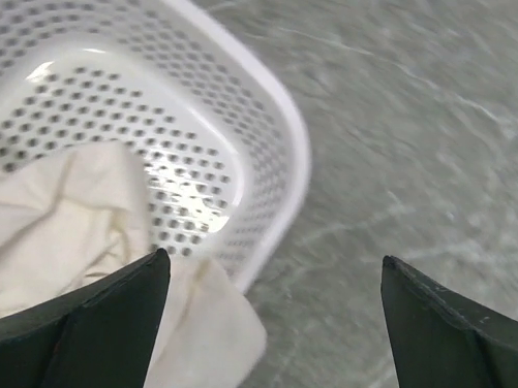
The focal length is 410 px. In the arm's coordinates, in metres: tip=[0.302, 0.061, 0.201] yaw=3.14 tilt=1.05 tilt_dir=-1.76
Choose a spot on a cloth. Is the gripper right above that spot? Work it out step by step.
Cloth: at (49, 227)
Where the gripper would land: (222, 266)
Offset right in the picture: about -0.109 m
Offset up in the picture: about 0.022 m
Picture right, in the arm's axes = (cos(yaw), sin(yaw)) = (cos(3.14), sin(3.14)) = (-1.000, 0.002)
Picture up, in the arm's axes = (-sin(yaw), cos(yaw)) = (-0.002, -1.000)
Move = offset right * picture right + offset up * picture up = -0.109 * (-1.000, 0.002) + 0.022 * (-0.002, -1.000) = (0.109, -0.022) m
New position = tip + move = (0.302, 0.061) + (0.109, -0.022) = (0.411, 0.039) m
Distance to move = sqrt(0.109^2 + (-0.022)^2) = 0.111 m
Lined up (within 0.02 m)? 0.111 >= 0.02, so no
